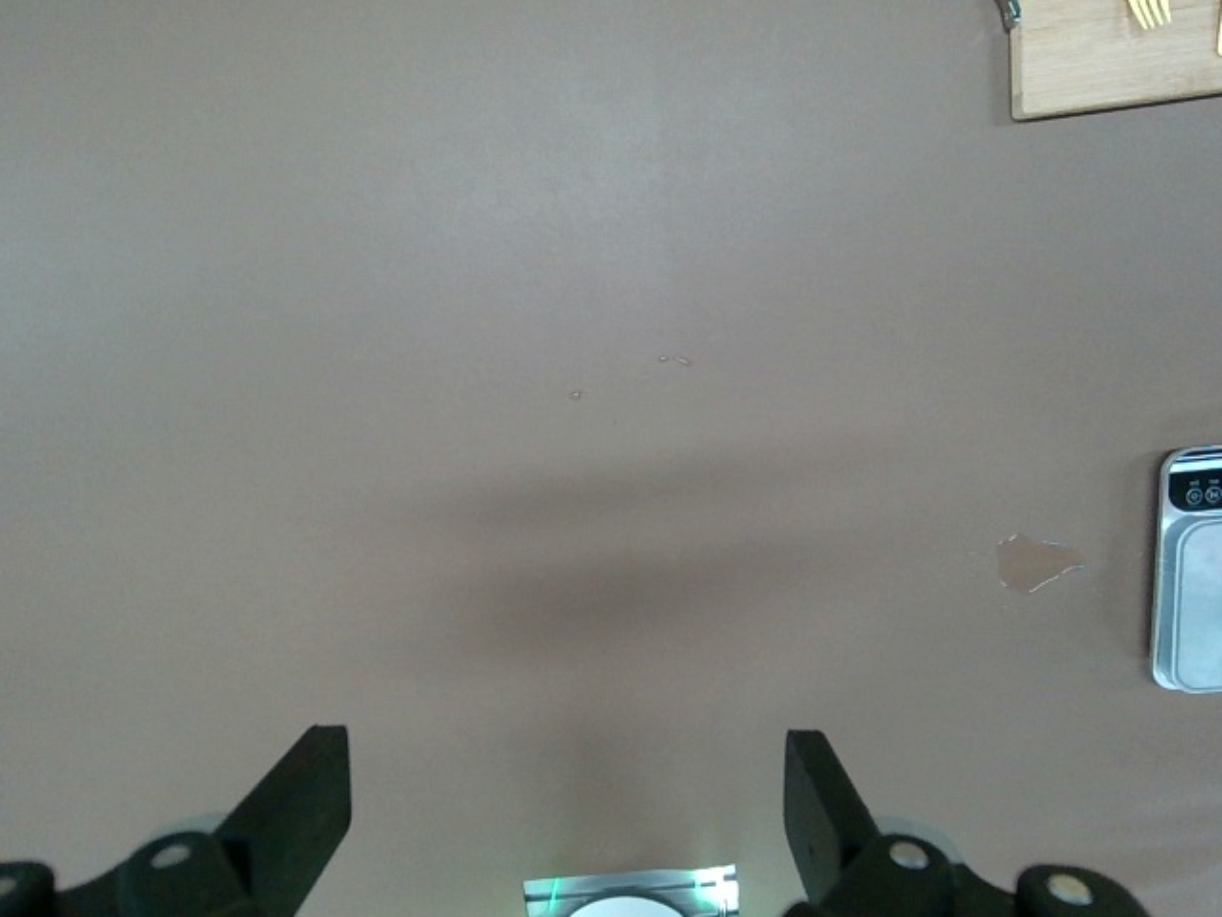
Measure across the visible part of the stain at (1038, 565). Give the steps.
Physical size ~ 4.3 cm
Opposite edges: (1032, 592), (1044, 542)
Apparent size = sqrt((1044 - 1032)**2 + (592 - 542)**2) = 51 px
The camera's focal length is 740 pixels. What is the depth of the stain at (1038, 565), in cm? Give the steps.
Distance = focal length * physical size / apparent size = 740 * 4.3 / 51 = 62.4 cm
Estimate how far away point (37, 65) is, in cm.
52.8
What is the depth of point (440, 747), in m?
0.645
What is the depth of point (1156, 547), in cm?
58.5
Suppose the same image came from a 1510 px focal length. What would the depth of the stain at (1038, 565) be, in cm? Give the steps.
Distance = focal length * physical size / apparent size = 1510 * 4.3 / 51 = 127.3 cm
